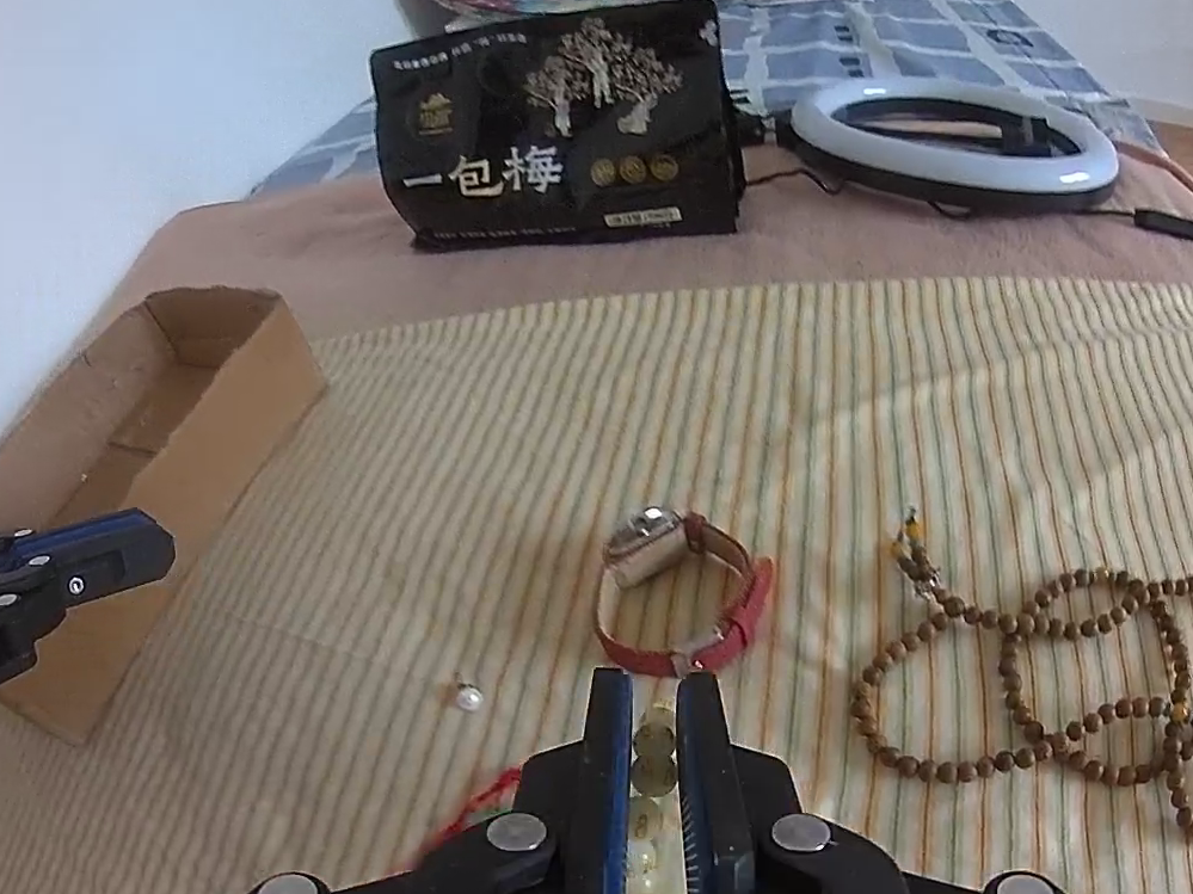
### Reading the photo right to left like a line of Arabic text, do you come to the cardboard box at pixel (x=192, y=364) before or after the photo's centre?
after

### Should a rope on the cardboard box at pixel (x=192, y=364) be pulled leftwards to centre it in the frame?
no

